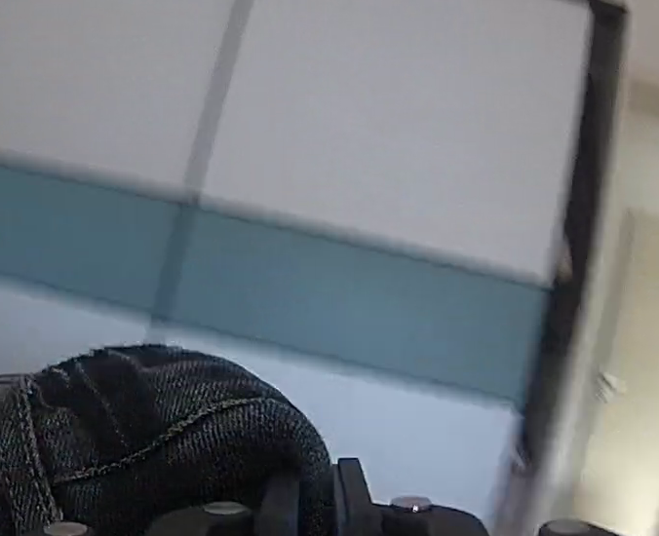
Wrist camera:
> Taking the spot at (271, 367) as the closer one, how much farther is the spot at (616, 425) in m?
0.99 m
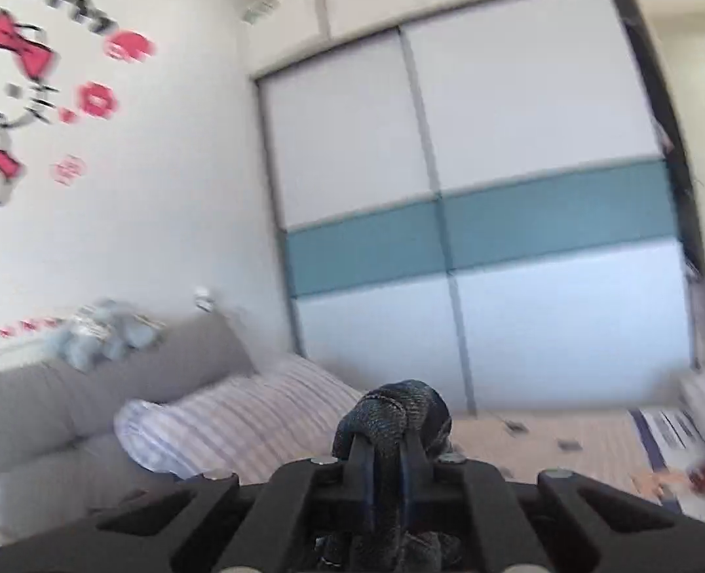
> Taking the spot at (274, 519) as the closer one, how much farther is the spot at (416, 82) in m?
1.76 m
